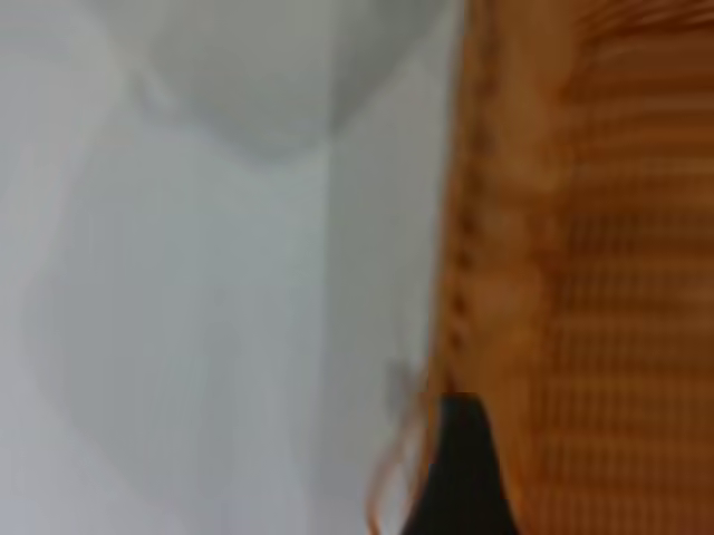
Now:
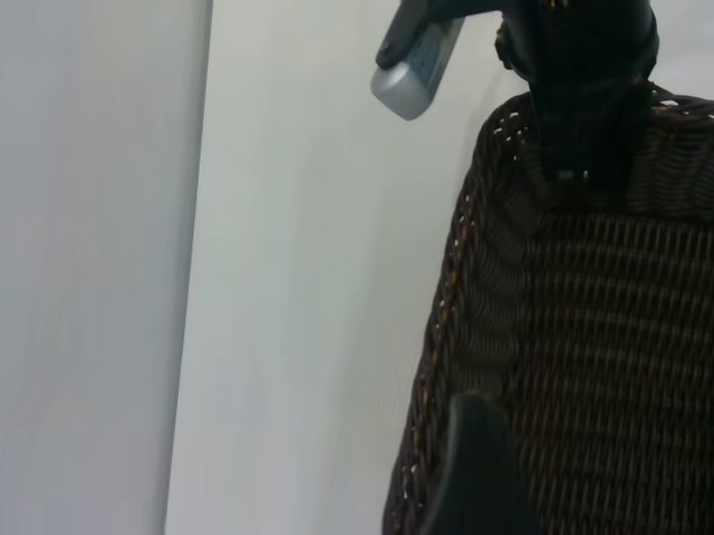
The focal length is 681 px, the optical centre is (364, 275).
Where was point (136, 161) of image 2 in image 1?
out of view
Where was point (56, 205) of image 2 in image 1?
out of view
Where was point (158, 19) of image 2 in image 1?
out of view
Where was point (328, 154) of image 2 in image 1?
out of view
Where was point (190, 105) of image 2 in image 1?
out of view
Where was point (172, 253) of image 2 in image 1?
out of view
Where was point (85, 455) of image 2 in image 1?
out of view
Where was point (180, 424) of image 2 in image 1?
out of view
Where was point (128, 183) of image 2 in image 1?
out of view
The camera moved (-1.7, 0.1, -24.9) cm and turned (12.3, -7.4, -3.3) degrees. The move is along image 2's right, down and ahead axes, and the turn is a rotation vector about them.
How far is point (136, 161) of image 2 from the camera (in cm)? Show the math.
In image 1: out of view, so can't triangulate
Depth ≈ 59.7 cm
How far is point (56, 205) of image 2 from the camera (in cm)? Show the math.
In image 1: out of view, so can't triangulate
Depth ≈ 52.9 cm
